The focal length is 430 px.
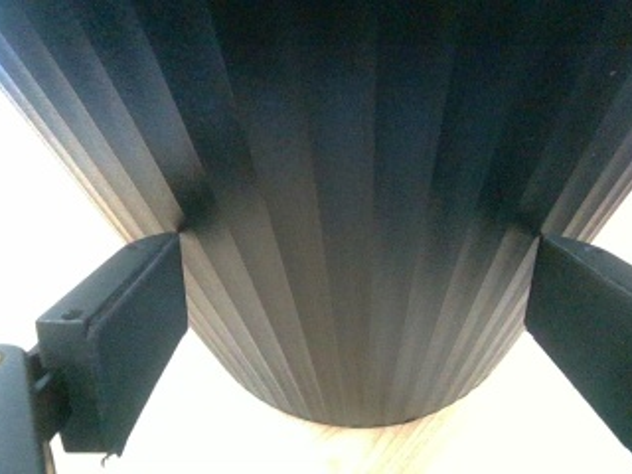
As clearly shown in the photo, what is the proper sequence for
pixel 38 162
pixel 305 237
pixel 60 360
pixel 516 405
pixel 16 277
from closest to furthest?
pixel 60 360, pixel 305 237, pixel 516 405, pixel 16 277, pixel 38 162

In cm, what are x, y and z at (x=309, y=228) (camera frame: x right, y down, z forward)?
(-0.1, -0.2, 8.5)

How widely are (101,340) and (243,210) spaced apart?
0.110 feet

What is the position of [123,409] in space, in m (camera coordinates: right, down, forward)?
(-0.033, 0.030, 0.074)

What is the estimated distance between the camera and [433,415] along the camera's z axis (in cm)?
20.6

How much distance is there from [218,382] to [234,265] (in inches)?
5.95

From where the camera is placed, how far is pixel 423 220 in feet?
0.27

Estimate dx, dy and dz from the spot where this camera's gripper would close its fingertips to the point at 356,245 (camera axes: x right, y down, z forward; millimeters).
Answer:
(-2, -6, -26)

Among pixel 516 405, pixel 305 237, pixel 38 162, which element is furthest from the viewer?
pixel 38 162

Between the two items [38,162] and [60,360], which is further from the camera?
[38,162]

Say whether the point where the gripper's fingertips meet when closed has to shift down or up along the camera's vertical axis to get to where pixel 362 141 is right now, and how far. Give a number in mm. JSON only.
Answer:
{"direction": "up", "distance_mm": 23}

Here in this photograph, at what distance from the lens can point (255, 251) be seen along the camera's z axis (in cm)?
9.3

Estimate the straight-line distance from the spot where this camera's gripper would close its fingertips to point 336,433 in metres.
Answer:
0.13

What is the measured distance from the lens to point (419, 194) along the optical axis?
0.08 metres

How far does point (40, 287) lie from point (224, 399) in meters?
0.16

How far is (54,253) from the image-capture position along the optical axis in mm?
301

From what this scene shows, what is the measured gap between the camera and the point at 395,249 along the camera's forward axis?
0.290 feet

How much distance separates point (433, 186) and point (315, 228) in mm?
24

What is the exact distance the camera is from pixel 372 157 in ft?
0.23

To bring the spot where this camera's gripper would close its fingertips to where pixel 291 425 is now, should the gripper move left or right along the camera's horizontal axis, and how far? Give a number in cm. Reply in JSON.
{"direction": "left", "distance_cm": 2.2}

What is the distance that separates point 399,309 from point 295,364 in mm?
59

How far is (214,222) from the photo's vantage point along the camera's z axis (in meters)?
0.09

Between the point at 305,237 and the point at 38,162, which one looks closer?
the point at 305,237

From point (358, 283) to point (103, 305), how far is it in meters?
0.05

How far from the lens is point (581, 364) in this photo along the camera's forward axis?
0.08m

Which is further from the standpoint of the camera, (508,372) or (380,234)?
(508,372)

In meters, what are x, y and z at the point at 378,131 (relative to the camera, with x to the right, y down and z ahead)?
(0.010, -0.017, 0.068)
